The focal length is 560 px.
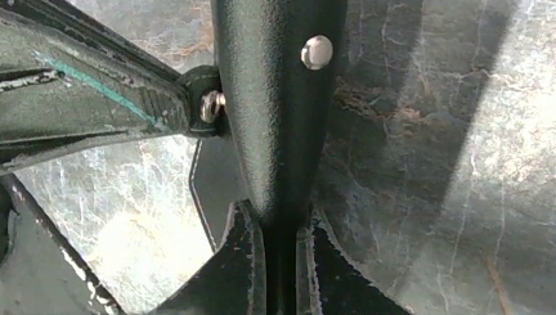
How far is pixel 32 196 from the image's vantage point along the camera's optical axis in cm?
32.6

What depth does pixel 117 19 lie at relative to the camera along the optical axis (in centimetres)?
24.3

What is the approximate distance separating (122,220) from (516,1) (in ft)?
0.622

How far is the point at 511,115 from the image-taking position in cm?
12.4

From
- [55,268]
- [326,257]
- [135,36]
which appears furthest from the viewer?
[55,268]

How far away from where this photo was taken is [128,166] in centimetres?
24.6

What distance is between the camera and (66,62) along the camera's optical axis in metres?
0.141

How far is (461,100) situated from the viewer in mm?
133

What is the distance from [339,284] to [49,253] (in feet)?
0.859

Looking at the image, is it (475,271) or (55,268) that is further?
(55,268)

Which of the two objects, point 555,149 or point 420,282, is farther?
point 420,282

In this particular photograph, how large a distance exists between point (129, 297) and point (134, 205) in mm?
44

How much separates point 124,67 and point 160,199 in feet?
0.310

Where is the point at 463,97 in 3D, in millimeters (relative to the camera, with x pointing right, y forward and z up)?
(45, 132, 15)

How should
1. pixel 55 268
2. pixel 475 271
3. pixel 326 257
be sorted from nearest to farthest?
1. pixel 326 257
2. pixel 475 271
3. pixel 55 268

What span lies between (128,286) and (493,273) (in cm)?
17.4

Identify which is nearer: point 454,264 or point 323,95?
point 323,95

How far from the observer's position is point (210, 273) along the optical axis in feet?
0.314

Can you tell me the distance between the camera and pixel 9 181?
0.347 m

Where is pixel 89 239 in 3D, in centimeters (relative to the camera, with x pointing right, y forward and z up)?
(-9.3, 27.8, -4.1)

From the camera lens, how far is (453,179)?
13.6cm

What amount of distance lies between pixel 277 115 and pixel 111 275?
0.184m

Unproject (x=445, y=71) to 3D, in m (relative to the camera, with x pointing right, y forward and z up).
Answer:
(0.041, 0.135, 0.021)
